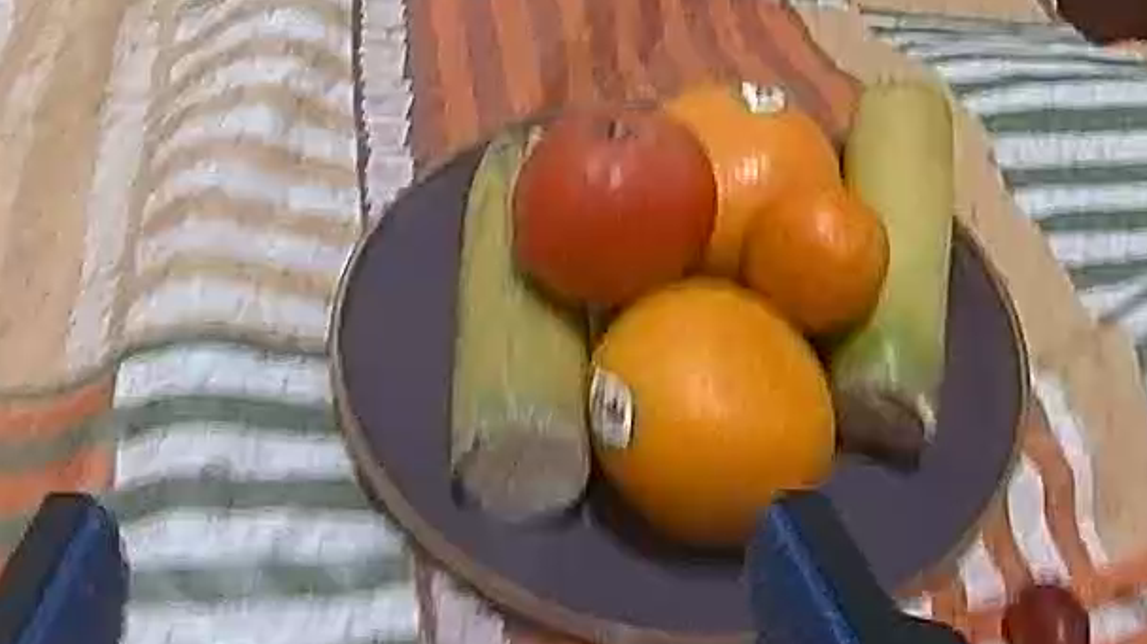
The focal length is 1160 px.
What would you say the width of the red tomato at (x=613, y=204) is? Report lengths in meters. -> 0.051 meters wide.
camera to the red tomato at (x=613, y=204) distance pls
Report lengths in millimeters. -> 270 millimeters, roughly.
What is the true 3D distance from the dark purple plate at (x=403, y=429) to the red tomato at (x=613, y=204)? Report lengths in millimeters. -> The distance is about 82 millimeters.
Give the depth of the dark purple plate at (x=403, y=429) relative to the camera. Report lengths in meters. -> 0.299 meters, roughly.
